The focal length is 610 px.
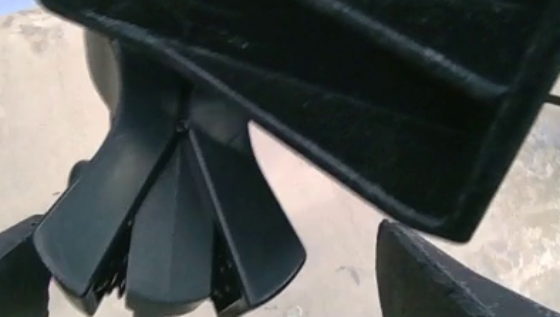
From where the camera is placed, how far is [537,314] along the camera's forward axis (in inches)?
3.68

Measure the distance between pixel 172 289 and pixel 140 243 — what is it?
0.41 inches

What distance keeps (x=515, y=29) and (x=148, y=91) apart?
2.89 inches

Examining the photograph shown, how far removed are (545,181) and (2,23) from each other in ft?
1.69

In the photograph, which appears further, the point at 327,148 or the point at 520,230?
the point at 520,230

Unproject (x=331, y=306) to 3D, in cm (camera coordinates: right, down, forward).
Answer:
(3.7, 10.8, 45.4)

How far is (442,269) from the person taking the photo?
111 mm

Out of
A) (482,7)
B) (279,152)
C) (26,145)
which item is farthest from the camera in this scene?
(279,152)

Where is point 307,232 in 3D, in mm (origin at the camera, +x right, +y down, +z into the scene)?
(21, 58, 484)

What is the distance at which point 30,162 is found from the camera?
46.8 centimetres

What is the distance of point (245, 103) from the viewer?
3.57 inches

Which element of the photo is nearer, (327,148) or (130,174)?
(327,148)

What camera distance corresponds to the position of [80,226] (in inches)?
4.27

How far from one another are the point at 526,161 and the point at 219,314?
19.90 inches

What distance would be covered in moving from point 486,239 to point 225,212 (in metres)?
0.44

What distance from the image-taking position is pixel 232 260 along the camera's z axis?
4.44 inches

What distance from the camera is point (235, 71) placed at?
0.09m

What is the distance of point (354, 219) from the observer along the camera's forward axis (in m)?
0.50

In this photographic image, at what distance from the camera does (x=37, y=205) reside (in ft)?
1.47

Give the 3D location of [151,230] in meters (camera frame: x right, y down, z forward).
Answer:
(-0.024, 0.013, 0.113)

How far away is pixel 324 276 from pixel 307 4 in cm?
40.7

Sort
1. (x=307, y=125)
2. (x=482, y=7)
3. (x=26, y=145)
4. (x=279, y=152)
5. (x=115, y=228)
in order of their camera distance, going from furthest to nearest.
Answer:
(x=279, y=152) > (x=26, y=145) > (x=115, y=228) > (x=307, y=125) > (x=482, y=7)

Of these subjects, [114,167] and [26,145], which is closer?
[114,167]
